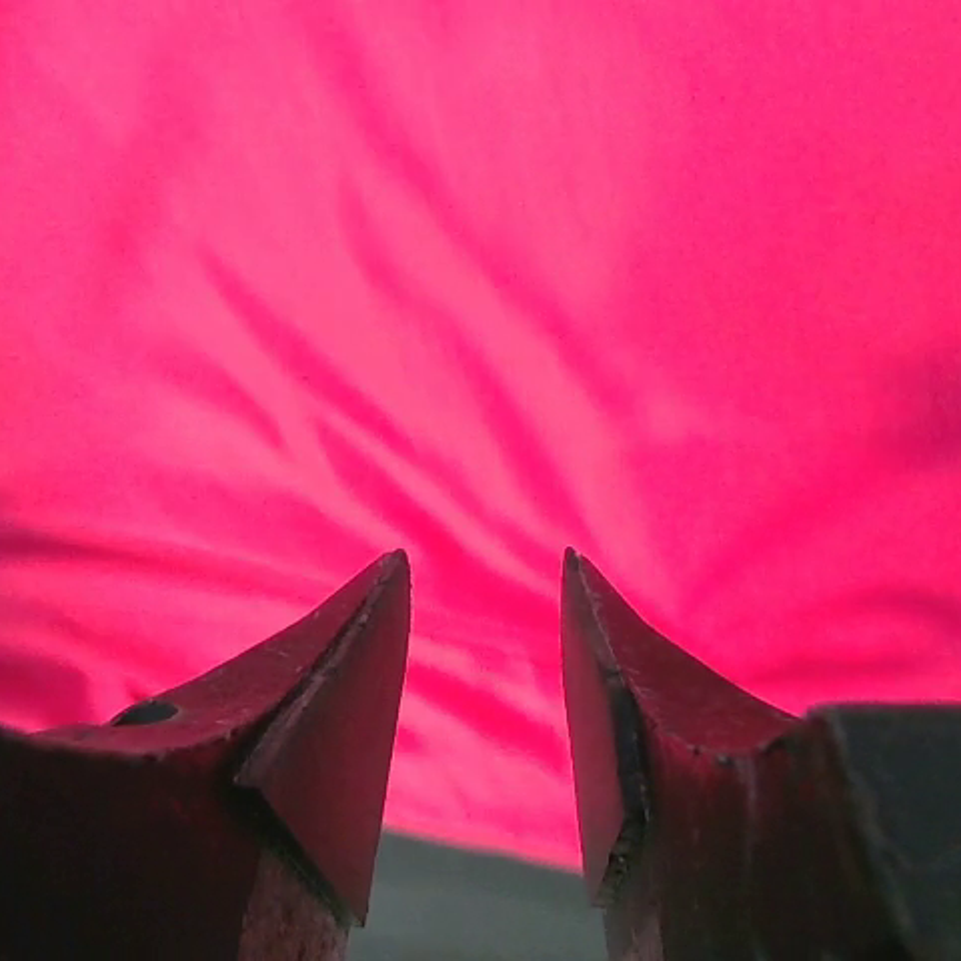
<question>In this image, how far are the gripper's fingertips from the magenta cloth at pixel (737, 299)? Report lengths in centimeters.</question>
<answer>~10.5 cm.</answer>
